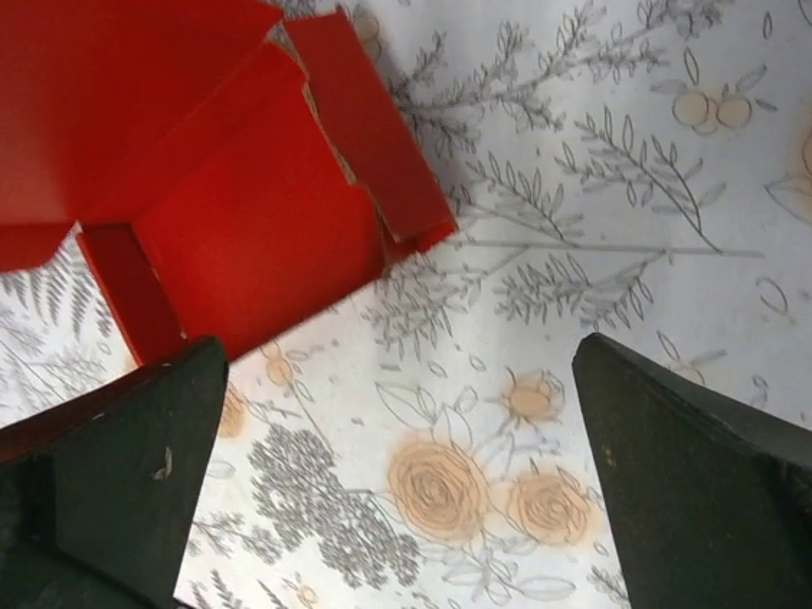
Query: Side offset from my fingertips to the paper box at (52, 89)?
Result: I'd say 9.4 cm left.
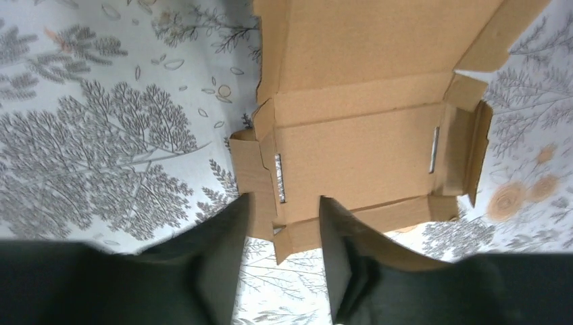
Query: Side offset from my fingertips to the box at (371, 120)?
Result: I'd say 6.1 cm right.
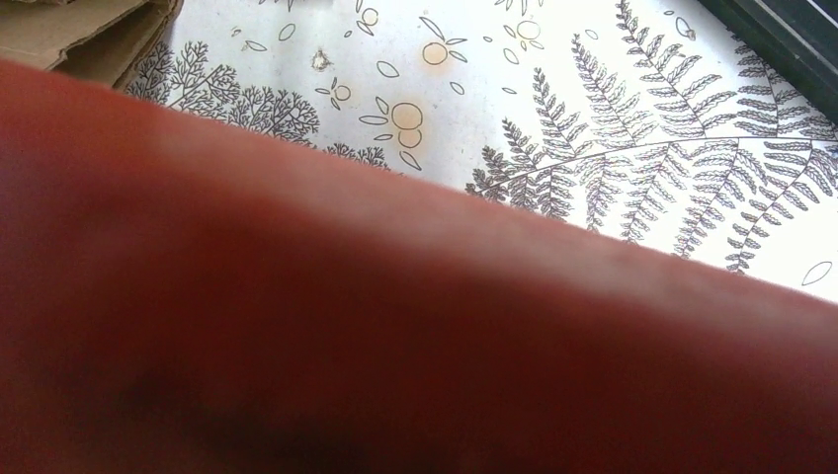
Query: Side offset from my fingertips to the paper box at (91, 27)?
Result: I'd say 9.0 cm left.
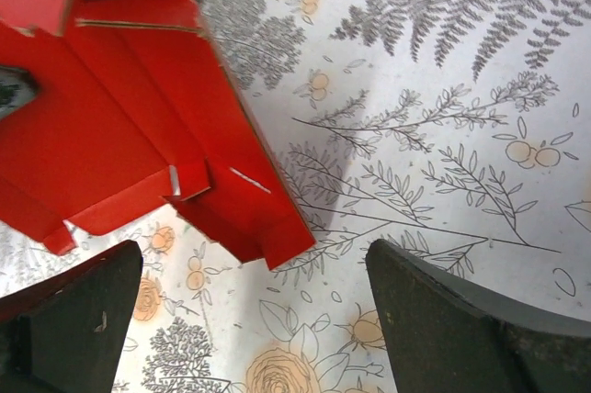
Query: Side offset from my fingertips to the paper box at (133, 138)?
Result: I'd say 6.7 cm left.
